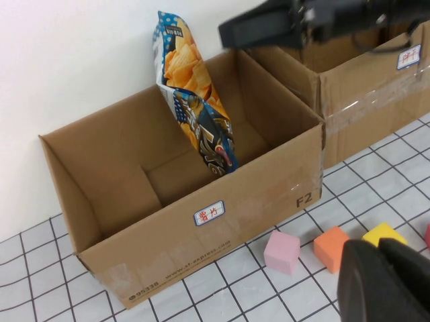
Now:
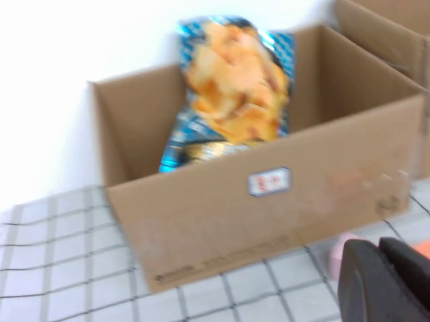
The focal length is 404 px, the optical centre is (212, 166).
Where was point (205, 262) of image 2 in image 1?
[168, 276]
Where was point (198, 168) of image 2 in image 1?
[153, 220]
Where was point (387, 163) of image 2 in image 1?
[298, 176]
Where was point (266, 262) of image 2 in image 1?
[216, 263]
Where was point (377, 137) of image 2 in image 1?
[288, 163]
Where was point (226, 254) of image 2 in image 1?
[184, 266]
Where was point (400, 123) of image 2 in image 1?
[303, 149]
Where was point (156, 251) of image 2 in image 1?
[127, 281]
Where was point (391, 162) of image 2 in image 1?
[301, 175]
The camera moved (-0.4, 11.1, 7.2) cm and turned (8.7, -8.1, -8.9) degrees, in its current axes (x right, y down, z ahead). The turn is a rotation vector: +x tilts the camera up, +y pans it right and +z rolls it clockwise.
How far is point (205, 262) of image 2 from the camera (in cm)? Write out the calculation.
In image 1: (168, 276)
Lens distortion: small
Without the rotation = (168, 276) rotated by (-8.7, 8.1, 8.9) degrees = (202, 340)
Disparity in y = 340 - 262 = 78 px
Pixels from centre = 340 - 166 = 174 px
Depth = (focal length · move down - pixels from centre · move ahead) / disparity = (404 · 11.1 - 174 · 7.2) / 78 = (4484.4 - 1252.8) / 78 = 3231.6 / 78 = 41.4 cm
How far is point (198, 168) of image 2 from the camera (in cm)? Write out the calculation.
In image 1: (153, 220)
Lens distortion: small
Without the rotation = (153, 220) rotated by (-8.7, 8.1, 8.9) degrees = (197, 277)
Disparity in y = 277 - 168 = 109 px
Pixels from centre = 277 - 166 = 111 px
Depth = (focal length · move down - pixels from centre · move ahead) / disparity = (404 · 11.1 - 111 · 7.2) / 109 = (4484.4 - 799.2) / 109 = 3685.2 / 109 = 33.8 cm
